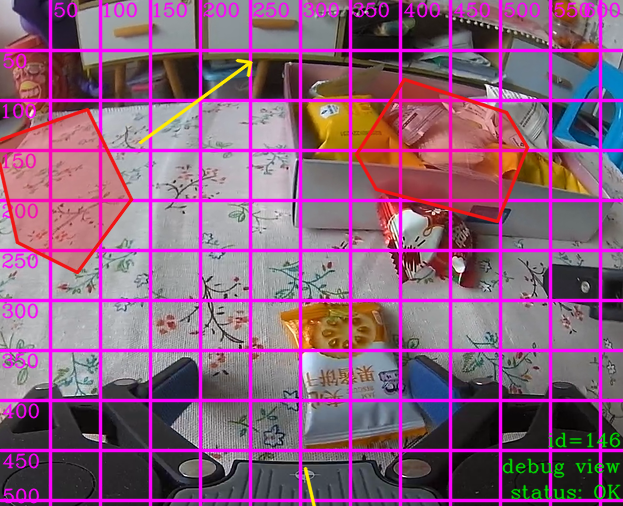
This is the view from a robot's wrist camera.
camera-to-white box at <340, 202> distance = 8.1 inches
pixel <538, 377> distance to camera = 6.1 inches
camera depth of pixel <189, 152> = 10.9 inches
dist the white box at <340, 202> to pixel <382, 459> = 5.3 inches
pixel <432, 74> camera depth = 38.4 inches
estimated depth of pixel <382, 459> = 5.1 inches
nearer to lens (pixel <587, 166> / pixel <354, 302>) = pixel <354, 302>
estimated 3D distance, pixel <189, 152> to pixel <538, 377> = 11.3 inches
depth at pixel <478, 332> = 6.9 inches
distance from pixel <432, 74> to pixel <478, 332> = 40.5 inches
